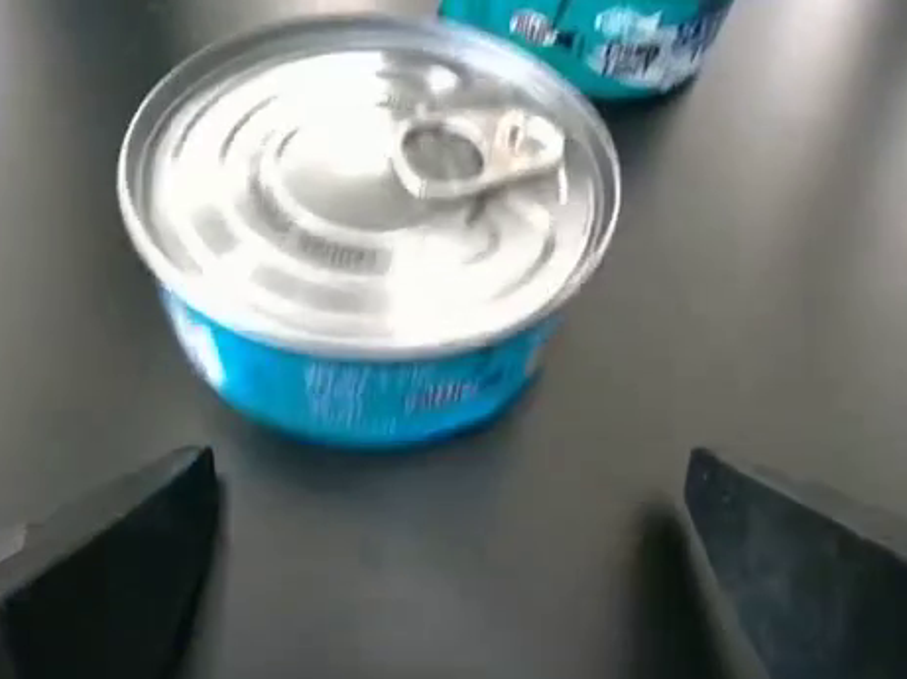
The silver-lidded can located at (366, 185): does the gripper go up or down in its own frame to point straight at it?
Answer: It's up.
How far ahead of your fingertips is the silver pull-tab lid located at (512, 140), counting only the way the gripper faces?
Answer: 18 mm.
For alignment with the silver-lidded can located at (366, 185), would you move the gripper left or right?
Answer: Looks like left.
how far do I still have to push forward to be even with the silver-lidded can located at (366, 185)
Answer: Looks like 9 mm.
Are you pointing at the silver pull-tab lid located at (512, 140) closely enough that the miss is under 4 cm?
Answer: no
